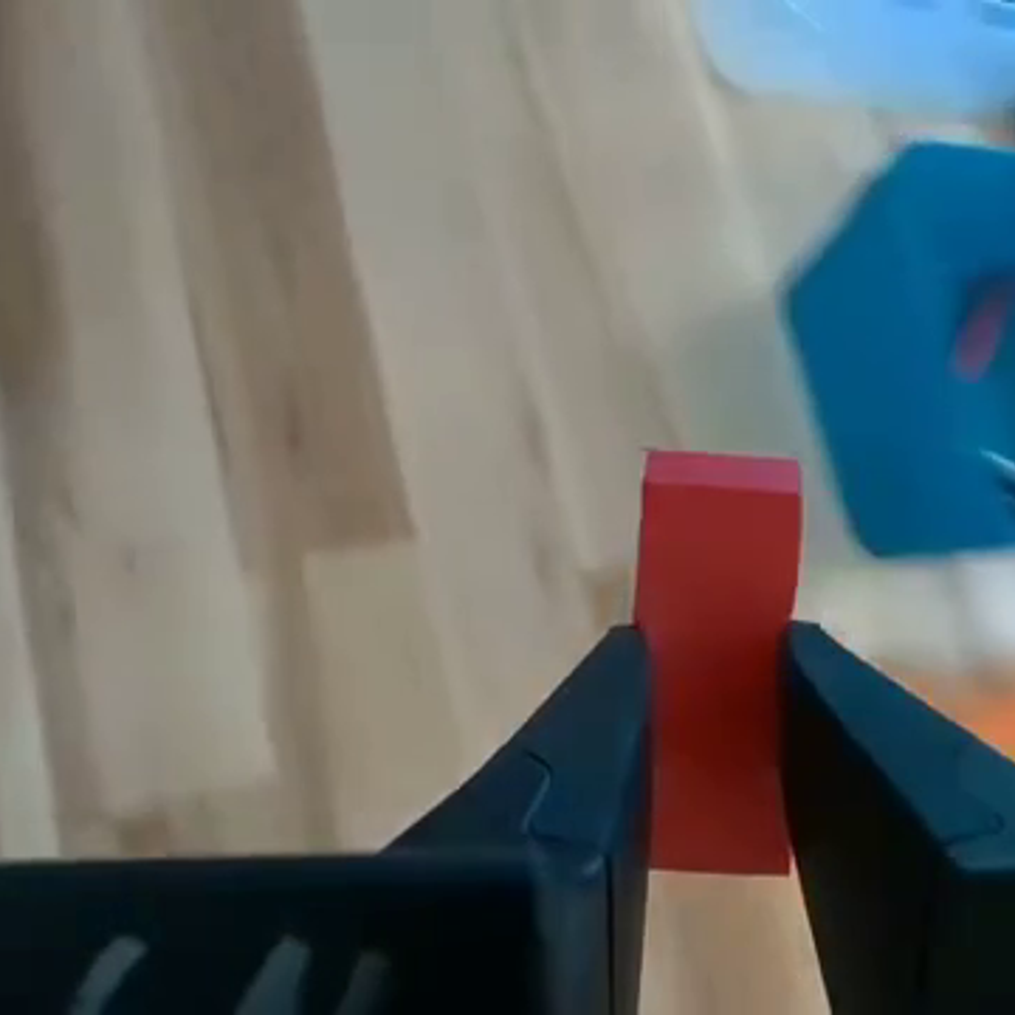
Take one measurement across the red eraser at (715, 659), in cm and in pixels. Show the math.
True size ≈ 4.7 cm
Endpoints: (708, 872), (722, 455)
Apparent size = √((722 − 708)² + (872 − 455)²) = 417 px
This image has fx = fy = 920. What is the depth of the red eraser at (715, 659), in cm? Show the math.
Depth = focal length × true size ÷ apparent size = 920 × 4.7 ÷ 417 = 10.4 cm
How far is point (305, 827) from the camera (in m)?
0.211
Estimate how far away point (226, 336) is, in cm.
23.1
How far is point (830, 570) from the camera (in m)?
0.304
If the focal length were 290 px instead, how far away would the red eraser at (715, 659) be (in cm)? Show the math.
Depth = focal length × true size ÷ apparent size = 290 × 4.7 ÷ 417 = 3.3 cm
